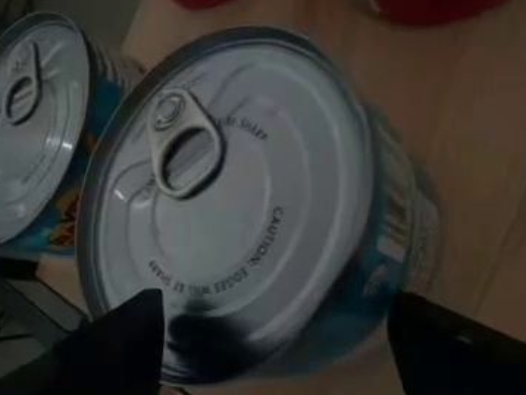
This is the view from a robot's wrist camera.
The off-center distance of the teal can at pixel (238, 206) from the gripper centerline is 1 centimetre to the left.
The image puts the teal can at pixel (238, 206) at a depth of 10 centimetres.
